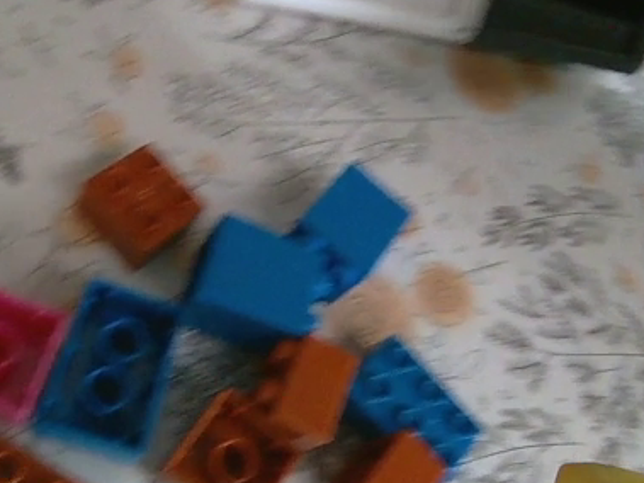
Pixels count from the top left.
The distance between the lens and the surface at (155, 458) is 21 cm.
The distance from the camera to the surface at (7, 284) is 21 cm.
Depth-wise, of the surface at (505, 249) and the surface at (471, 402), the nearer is the surface at (471, 402).
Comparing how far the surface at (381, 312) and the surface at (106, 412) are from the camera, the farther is the surface at (381, 312).
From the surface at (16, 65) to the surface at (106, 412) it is 14 cm.
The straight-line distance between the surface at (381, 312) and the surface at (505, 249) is 8 cm.
